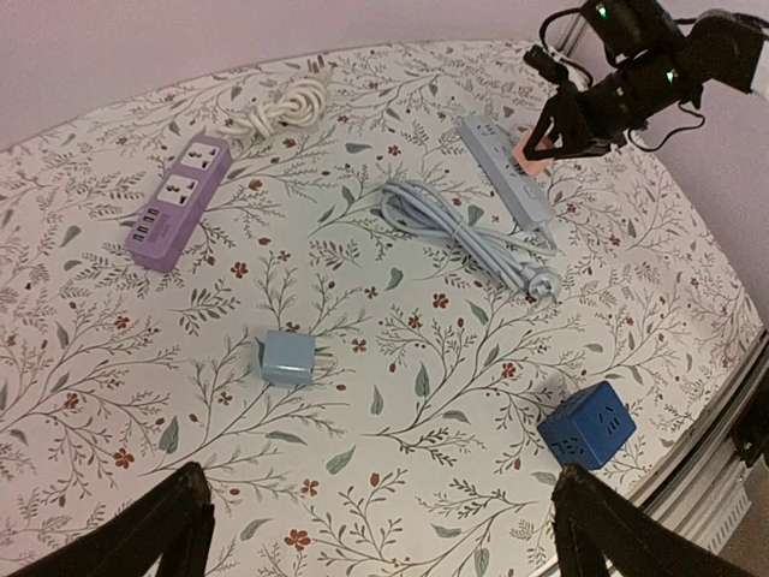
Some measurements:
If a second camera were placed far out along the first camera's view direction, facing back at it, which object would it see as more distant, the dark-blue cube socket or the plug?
The dark-blue cube socket.
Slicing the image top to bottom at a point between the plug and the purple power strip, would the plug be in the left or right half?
Right.
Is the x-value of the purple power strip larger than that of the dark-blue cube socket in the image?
No.
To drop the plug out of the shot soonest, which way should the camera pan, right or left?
Left.
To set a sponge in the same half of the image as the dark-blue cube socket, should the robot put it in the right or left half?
Right.
